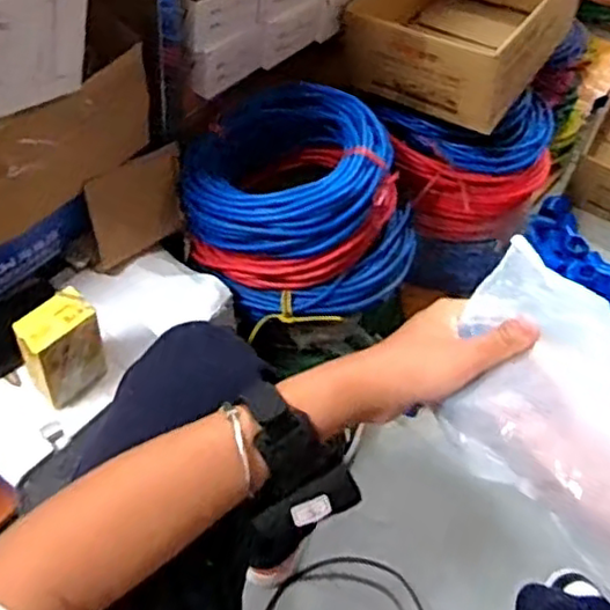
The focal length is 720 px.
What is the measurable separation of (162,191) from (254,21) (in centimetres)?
22.8

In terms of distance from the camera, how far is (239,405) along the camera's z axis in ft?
1.53

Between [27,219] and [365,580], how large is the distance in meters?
0.56

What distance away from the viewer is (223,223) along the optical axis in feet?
2.66

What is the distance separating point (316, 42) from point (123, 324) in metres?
0.44

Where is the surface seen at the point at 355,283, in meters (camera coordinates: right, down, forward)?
(0.059, -0.033, 0.868)

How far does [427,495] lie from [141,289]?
47.6 cm

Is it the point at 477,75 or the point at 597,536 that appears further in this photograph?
the point at 477,75

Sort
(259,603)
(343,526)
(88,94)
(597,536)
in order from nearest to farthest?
(597,536), (88,94), (259,603), (343,526)

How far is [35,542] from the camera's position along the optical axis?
0.41m

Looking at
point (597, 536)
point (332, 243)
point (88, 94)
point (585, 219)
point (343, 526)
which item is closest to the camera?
point (597, 536)

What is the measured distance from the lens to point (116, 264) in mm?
817

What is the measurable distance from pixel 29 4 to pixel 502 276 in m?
0.43

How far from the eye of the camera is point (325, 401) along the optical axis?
478 mm

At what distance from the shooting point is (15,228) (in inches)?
28.00

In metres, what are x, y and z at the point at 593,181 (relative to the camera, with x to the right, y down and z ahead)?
(0.493, -0.220, 1.245)

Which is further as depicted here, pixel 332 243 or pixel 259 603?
pixel 259 603

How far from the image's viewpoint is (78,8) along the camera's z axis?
1.931 ft

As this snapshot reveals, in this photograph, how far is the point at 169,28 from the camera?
0.72 meters

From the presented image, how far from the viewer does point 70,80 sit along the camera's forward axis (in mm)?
634

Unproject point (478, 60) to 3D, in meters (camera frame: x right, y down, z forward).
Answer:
(0.206, -0.290, 0.821)

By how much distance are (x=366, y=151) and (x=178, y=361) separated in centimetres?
38.6
